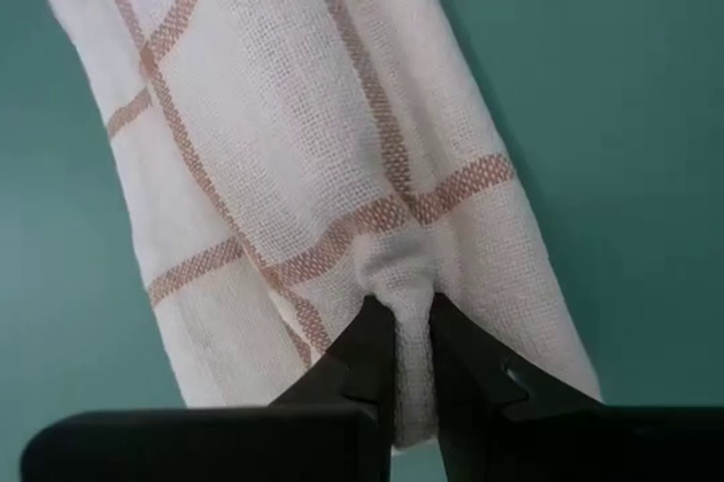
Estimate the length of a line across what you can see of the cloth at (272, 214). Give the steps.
Physical size ≈ 10.8 cm
Opposite edges: (138, 259), (499, 140)
Size in the image = sqrt((499 - 138)^2 + (259 - 140)^2) = 380 px
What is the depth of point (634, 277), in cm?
10.6
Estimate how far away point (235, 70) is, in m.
0.108
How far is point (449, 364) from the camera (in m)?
0.077
